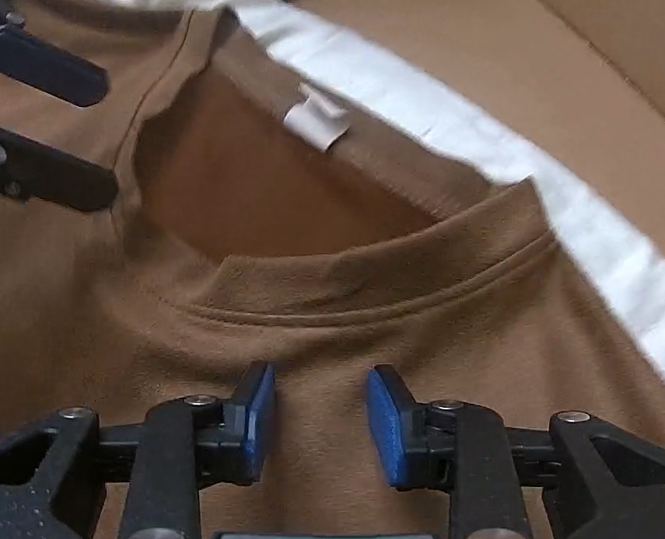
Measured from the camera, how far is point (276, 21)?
0.292m

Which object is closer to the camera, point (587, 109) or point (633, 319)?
point (633, 319)

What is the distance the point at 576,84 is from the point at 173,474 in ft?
0.954

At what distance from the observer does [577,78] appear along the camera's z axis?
0.284 m

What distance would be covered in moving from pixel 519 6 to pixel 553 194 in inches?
7.05

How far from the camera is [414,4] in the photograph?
0.334 meters

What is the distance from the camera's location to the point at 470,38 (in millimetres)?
309

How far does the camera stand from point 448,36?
31.2 centimetres

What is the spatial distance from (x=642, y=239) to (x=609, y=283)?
3.3 centimetres

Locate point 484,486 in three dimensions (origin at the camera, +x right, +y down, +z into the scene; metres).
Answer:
(0.020, 0.028, 0.069)

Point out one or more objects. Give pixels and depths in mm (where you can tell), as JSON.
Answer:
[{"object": "white sheet", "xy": [606, 216], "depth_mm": 212}, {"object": "small white label", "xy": [319, 121]}, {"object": "brown T-shirt", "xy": [416, 358], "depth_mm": 160}]

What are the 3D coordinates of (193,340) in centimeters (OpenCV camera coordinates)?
(-3.9, 2.0, 15.7)

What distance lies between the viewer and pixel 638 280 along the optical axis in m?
0.193

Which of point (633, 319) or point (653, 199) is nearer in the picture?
point (633, 319)

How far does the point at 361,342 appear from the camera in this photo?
16.3cm

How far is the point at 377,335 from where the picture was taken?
0.535ft

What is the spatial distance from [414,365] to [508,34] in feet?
0.783

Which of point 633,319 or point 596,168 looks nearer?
point 633,319
